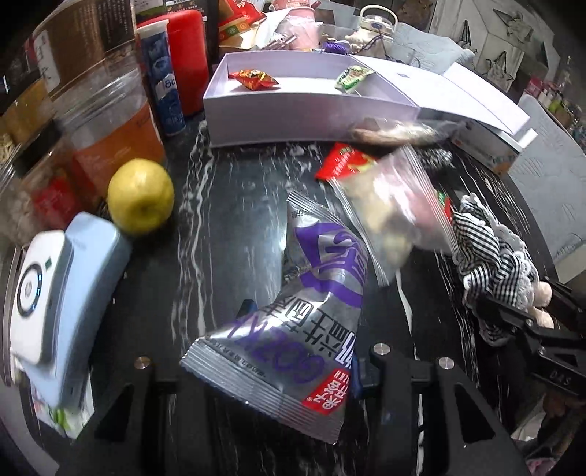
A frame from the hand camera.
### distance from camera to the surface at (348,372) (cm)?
7.4 centimeters

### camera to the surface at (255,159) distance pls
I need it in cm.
19.9 centimeters

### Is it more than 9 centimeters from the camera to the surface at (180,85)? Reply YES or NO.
YES

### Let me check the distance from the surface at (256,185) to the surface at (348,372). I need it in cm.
15.6 centimeters

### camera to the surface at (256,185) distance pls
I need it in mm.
183 millimeters

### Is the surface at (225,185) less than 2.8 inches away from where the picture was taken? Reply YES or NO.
NO

